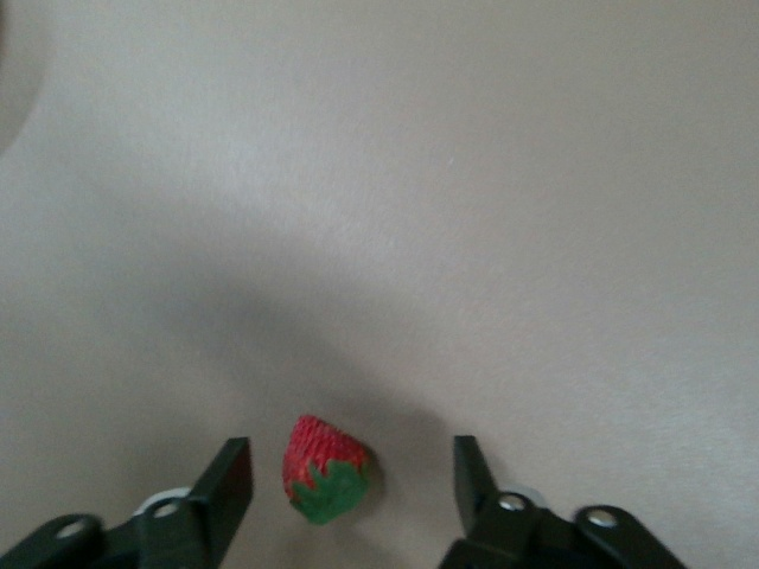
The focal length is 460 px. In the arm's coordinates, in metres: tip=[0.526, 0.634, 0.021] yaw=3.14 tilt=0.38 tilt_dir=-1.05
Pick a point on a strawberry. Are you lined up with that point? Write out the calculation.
Strawberry: at (325, 465)
Spot straight below the gripper: (354, 452)
Offset right in the image ≈ -0.008 m
Offset up in the image ≈ -0.003 m
Image right, in the arm's axes = (cos(yaw), sin(yaw)) = (cos(3.14), sin(3.14)) = (-1.000, 0.002)
Image up, in the arm's axes = (-sin(yaw), cos(yaw)) = (-0.002, -1.000)
Move = offset right × image right + offset up × image up = -0.008 × (-1.000, 0.002) + (-0.003) × (-0.002, -1.000) = (0.008, 0.003) m
Target = tip + move = (0.526, 0.634) + (0.008, 0.003) = (0.534, 0.637) m
Distance to move = √(0.008² + 0.003²) = 0.009 m
Lined up (within 0.02 m)? 0.009 < 0.02, so yes
